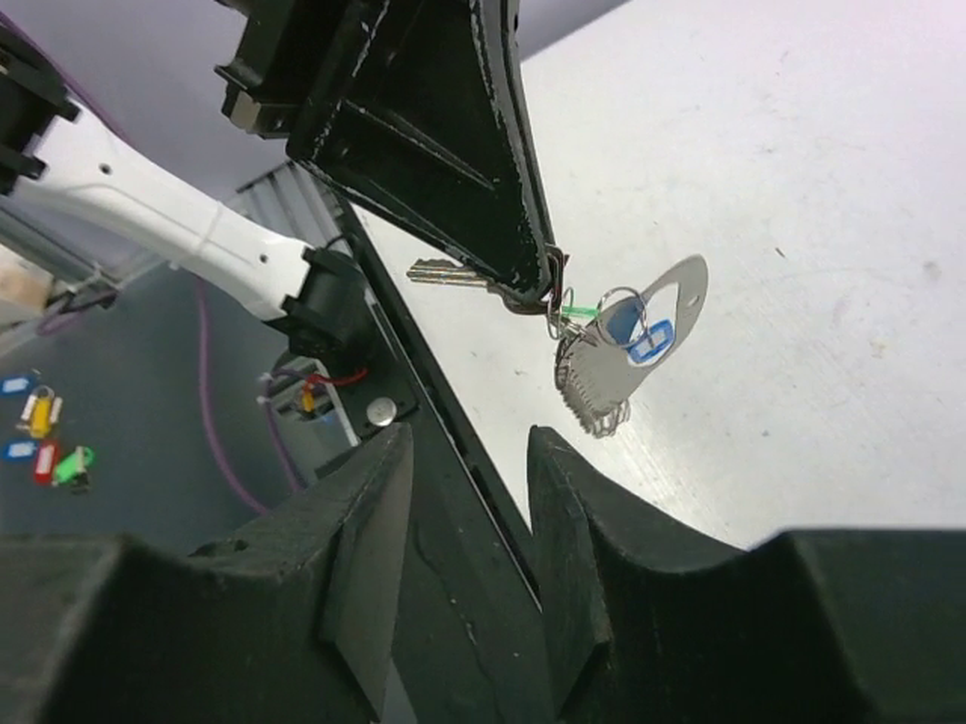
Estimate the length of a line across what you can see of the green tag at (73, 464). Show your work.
Physical size ~ 5.2 cm
Endpoints: (53, 483), (91, 450)
Size in the image = sqrt((91 - 53)**2 + (483 - 450)**2) = 50 px
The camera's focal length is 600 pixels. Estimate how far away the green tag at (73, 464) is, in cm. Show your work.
Depth = focal length * physical size / size in the image = 600 * 5.2 / 50 = 62.4 cm
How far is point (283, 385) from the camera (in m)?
0.63
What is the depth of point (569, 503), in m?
0.09
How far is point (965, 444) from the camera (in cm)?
48.0
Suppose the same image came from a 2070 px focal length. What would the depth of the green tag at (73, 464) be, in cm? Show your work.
Depth = focal length * physical size / size in the image = 2070 * 5.2 / 50 = 215.3 cm
